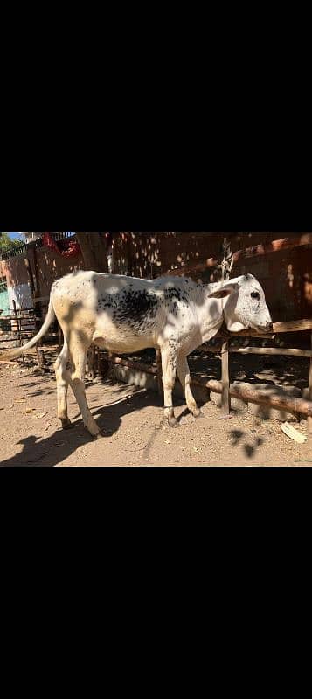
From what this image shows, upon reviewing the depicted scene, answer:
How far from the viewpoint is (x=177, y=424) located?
428 cm

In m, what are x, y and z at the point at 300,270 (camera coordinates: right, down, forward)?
(2.95, -1.62, 6.55)

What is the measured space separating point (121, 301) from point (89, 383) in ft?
10.5

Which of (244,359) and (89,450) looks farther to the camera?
(244,359)

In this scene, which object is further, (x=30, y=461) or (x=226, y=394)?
(x=226, y=394)

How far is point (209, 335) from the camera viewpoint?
4.38 meters

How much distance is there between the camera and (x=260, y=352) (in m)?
3.92

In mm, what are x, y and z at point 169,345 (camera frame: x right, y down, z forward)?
(170, -51, 4152)

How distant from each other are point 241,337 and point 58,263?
8865 millimetres

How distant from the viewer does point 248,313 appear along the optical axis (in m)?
4.03

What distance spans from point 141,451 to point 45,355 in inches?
286

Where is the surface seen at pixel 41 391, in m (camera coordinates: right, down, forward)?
(-2.27, 0.82, 6.36)

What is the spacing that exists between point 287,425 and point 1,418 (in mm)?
4083

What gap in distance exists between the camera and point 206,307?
14.0 feet

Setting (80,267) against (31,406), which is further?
(80,267)

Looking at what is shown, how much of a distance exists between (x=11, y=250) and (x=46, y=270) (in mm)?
6249

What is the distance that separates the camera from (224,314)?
4320 mm

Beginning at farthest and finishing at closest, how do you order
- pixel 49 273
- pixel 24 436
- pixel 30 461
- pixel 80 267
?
pixel 49 273, pixel 80 267, pixel 24 436, pixel 30 461

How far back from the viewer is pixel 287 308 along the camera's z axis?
269 inches

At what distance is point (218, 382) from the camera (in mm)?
4543

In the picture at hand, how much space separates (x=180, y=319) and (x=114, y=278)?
38.5 inches

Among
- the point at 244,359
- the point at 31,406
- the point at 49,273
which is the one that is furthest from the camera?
the point at 49,273

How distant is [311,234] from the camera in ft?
9.80
